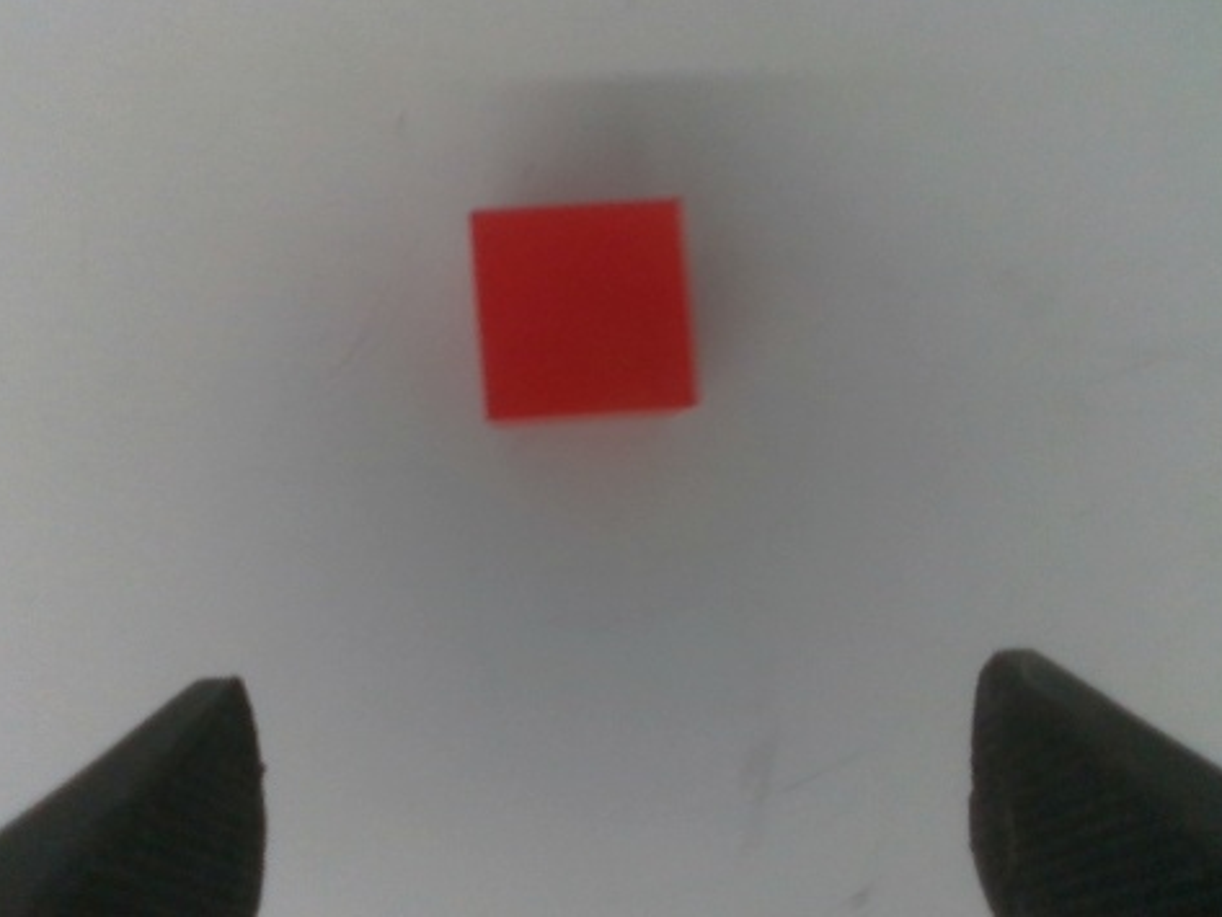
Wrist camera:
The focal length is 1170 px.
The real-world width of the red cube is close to 4.7 cm.
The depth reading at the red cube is 26.4 cm.
